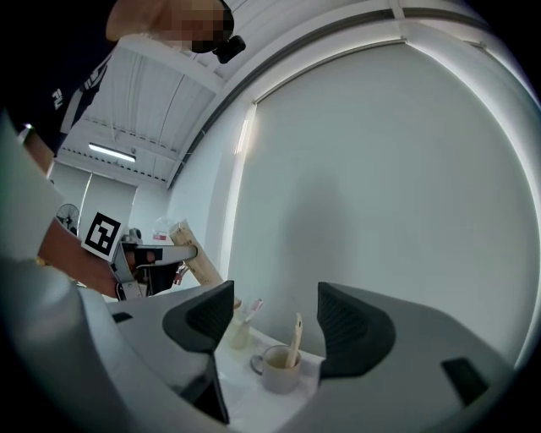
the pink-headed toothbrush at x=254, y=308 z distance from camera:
32.7 centimetres
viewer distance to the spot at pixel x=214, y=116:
148.4 centimetres
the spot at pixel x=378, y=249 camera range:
31.3 centimetres
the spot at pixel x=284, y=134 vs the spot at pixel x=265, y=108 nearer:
The spot at pixel x=284, y=134
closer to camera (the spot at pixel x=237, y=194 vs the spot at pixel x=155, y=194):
The spot at pixel x=237, y=194
